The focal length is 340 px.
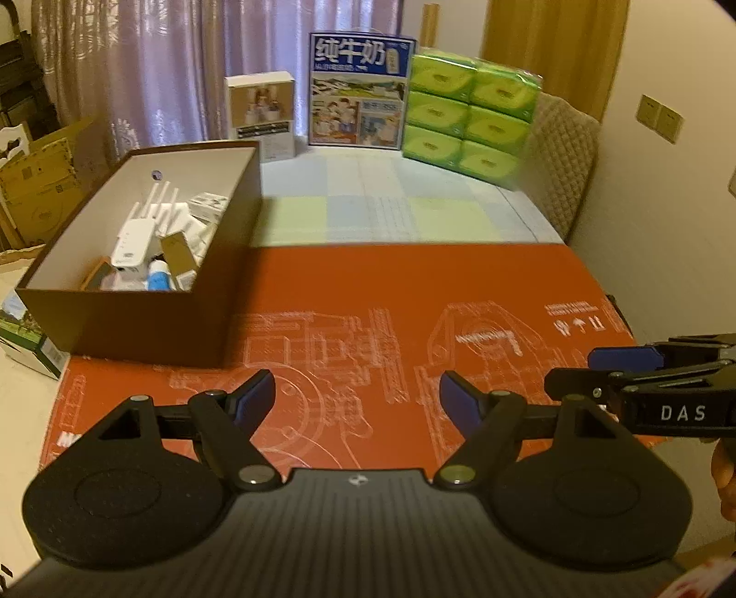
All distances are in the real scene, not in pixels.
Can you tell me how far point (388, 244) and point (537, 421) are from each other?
1.460 ft

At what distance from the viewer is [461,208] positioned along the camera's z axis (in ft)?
1.99

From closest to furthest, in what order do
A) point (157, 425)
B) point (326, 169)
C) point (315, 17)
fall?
point (157, 425)
point (326, 169)
point (315, 17)

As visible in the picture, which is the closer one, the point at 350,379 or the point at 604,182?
the point at 350,379

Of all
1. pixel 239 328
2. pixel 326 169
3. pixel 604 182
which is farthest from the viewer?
pixel 604 182

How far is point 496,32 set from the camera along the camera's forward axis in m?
0.64

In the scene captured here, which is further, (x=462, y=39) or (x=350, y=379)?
(x=462, y=39)

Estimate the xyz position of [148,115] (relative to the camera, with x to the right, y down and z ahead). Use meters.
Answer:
(-1.063, -0.888, 1.324)

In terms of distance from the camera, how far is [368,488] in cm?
5.7

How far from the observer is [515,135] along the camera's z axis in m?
0.59

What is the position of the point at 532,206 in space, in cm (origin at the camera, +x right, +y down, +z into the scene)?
(36.8, -18.2, 64.9)

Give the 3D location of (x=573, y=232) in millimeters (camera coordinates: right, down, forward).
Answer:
(776, -216, 1059)

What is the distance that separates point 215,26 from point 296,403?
153.2 cm

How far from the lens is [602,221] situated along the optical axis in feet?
2.99

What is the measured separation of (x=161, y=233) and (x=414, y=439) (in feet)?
1.59

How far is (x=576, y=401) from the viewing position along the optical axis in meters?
0.08

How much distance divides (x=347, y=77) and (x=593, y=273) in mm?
978

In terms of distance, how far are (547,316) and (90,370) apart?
0.60m

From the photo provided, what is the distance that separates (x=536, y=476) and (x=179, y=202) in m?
0.65

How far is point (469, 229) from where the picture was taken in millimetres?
563

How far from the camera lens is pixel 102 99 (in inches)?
45.63

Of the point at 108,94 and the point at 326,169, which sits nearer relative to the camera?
the point at 326,169

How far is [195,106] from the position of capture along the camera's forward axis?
1.37 m
